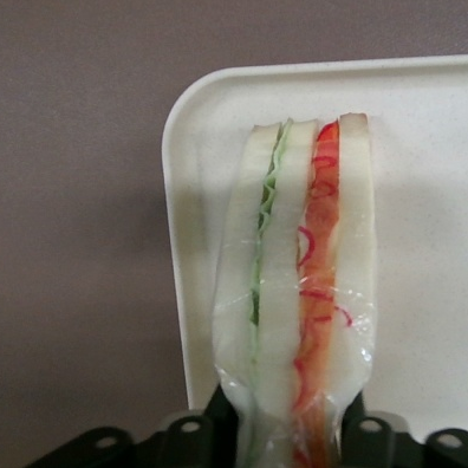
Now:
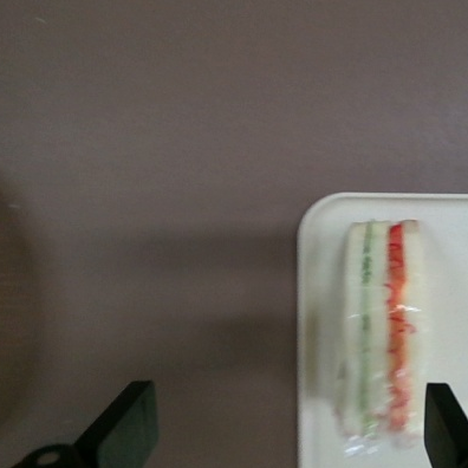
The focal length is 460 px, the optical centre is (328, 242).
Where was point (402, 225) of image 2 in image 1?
[340, 123]
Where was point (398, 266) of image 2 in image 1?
[327, 195]
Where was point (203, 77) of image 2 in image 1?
out of view
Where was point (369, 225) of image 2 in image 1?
[282, 129]
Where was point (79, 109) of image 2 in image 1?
out of view
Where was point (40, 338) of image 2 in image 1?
out of view
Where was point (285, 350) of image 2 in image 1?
[175, 344]
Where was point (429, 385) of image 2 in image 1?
on the gripper
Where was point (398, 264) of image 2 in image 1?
[328, 191]
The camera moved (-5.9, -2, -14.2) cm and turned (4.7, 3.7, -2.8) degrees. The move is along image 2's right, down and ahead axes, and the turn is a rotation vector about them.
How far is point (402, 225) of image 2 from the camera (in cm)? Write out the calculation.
In image 1: (340, 123)
Lens distortion: small
Without the rotation = (340, 123) rotated by (-4.7, -3.7, 2.8) degrees = (315, 162)
Parallax in x = 315 - 402 = -87 px
Pixels from centre = 315 - 328 = -13 px
Depth = (focal length * move right - pixels from centre * move ahead) / parallax = (460 * (-5.9) - (-13) * (-14.2)) / (-87) = (-2714 - 184.6) / (-87) = -2898.6 / (-87) = 33.3 cm
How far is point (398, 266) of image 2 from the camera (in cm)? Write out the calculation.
In image 1: (327, 195)
Lens distortion: small
Without the rotation = (327, 195) rotated by (-4.7, -3.7, 2.8) degrees = (299, 232)
Parallax in x = 299 - 398 = -99 px
Pixels from centre = 299 - 328 = -29 px
Depth = (focal length * move right - pixels from centre * move ahead) / parallax = (460 * (-5.9) - (-29) * (-14.2)) / (-99) = (-2714 - 411.8) / (-99) = -3125.8 / (-99) = 31.6 cm
